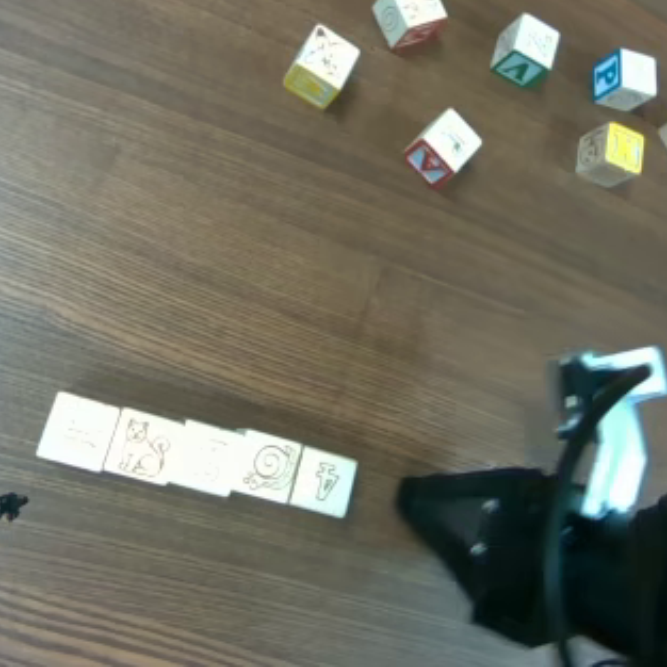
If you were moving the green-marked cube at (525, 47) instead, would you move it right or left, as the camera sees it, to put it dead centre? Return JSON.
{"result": "left"}
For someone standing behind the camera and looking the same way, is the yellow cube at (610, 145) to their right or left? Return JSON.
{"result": "right"}
